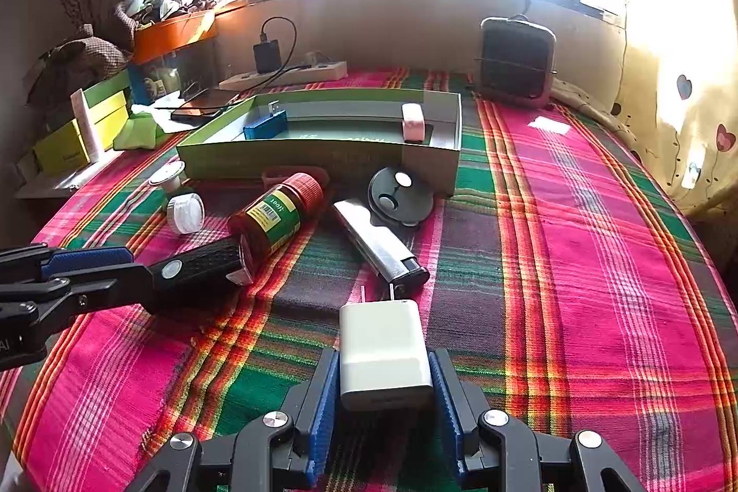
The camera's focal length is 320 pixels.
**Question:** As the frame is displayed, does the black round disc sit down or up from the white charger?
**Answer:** Up

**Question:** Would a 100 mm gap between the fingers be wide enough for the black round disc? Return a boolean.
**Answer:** True

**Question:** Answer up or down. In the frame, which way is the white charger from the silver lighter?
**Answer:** Down

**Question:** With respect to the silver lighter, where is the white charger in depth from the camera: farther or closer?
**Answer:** Closer

